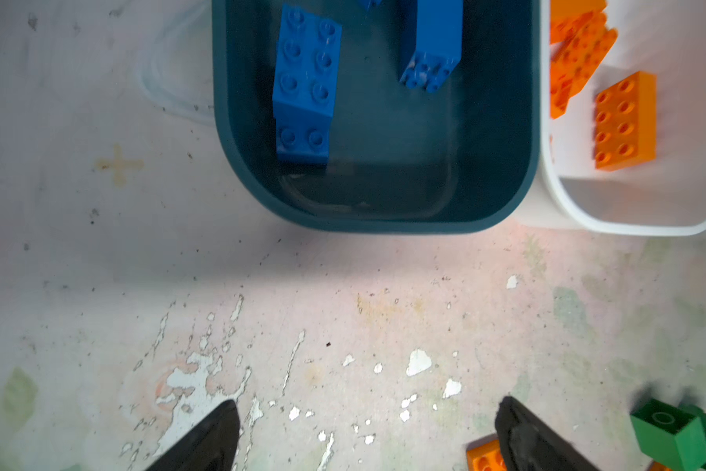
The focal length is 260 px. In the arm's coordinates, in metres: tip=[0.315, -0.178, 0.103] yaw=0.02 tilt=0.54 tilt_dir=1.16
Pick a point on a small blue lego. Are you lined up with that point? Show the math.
Small blue lego: at (432, 18)
Spot straight below the gripper: (331, 336)
Gap right in the picture ≈ 0.060 m
Gap up in the picture ≈ 0.193 m
Picture right, in the arm's axes = (cos(yaw), sin(yaw)) = (cos(0.02), sin(0.02)) = (1.000, 0.020)
Picture up, in the arm's axes = (-sin(yaw), cos(yaw)) = (-0.020, 1.000)
Move = gap right × picture right + gap up × picture up = 0.060 × (1.000, 0.020) + 0.193 × (-0.020, 1.000) = (0.056, 0.194) m
New position = tip + move = (0.315, -0.178) + (0.056, 0.194) = (0.371, 0.016) m
Length of the move = √(0.056² + 0.194²) = 0.202 m
Lined up (within 0.02 m)? 0.202 ≥ 0.02, so no
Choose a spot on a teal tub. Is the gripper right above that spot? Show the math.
Teal tub: at (435, 157)
Spot straight below the gripper: (331, 336)
Gap right in the picture ≈ 0.078 m
Gap up in the picture ≈ 0.121 m
Picture right, in the arm's axes = (cos(yaw), sin(yaw)) = (cos(0.02), sin(0.02)) = (1.000, 0.020)
Picture up, in the arm's axes = (-sin(yaw), cos(yaw)) = (-0.020, 1.000)
Move = gap right × picture right + gap up × picture up = 0.078 × (1.000, 0.020) + 0.121 × (-0.020, 1.000) = (0.076, 0.123) m
New position = tip + move = (0.315, -0.178) + (0.076, 0.123) = (0.391, -0.055) m
Length of the move = √(0.076² + 0.123²) = 0.145 m
Lined up (within 0.02 m)? 0.145 ≥ 0.02, so no
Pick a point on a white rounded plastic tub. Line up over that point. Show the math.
White rounded plastic tub: at (668, 197)
Spot straight below the gripper: (331, 336)
Gap right in the picture ≈ 0.258 m
Gap up in the picture ≈ 0.096 m
Picture right, in the arm's axes = (cos(yaw), sin(yaw)) = (cos(0.02), sin(0.02)) = (1.000, 0.020)
Picture up, in the arm's axes = (-sin(yaw), cos(yaw)) = (-0.020, 1.000)
Move = gap right × picture right + gap up × picture up = 0.258 × (1.000, 0.020) + 0.096 × (-0.020, 1.000) = (0.256, 0.101) m
New position = tip + move = (0.315, -0.178) + (0.256, 0.101) = (0.571, -0.077) m
Length of the move = √(0.256² + 0.101²) = 0.275 m
Lined up before moving (within 0.02 m)? 0.275 ≥ 0.02, so no
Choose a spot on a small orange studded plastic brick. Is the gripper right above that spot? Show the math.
Small orange studded plastic brick: at (626, 103)
Spot straight below the gripper: (331, 336)
Gap right in the picture ≈ 0.235 m
Gap up in the picture ≈ 0.167 m
Picture right, in the arm's axes = (cos(yaw), sin(yaw)) = (cos(0.02), sin(0.02)) = (1.000, 0.020)
Picture up, in the arm's axes = (-sin(yaw), cos(yaw)) = (-0.020, 1.000)
Move = gap right × picture right + gap up × picture up = 0.235 × (1.000, 0.020) + 0.167 × (-0.020, 1.000) = (0.232, 0.172) m
New position = tip + move = (0.315, -0.178) + (0.232, 0.172) = (0.547, -0.006) m
Length of the move = √(0.232² + 0.172²) = 0.289 m
Lined up (within 0.02 m)? 0.289 ≥ 0.02, so no
